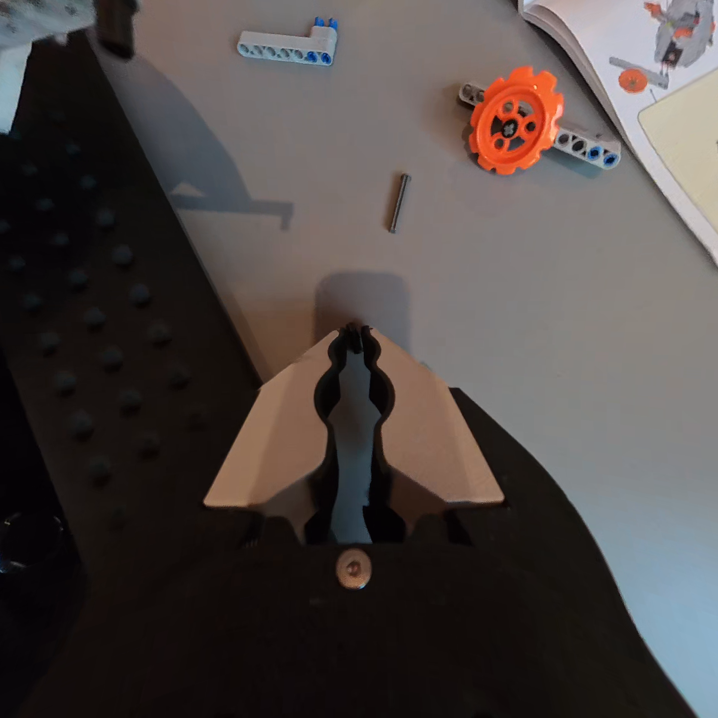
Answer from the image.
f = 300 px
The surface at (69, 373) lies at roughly 13.8 centimeters from the camera.
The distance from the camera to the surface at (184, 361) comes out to 13.6 centimeters.
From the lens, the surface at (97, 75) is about 16.6 centimeters away.
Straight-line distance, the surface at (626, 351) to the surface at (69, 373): 26.5 centimeters.
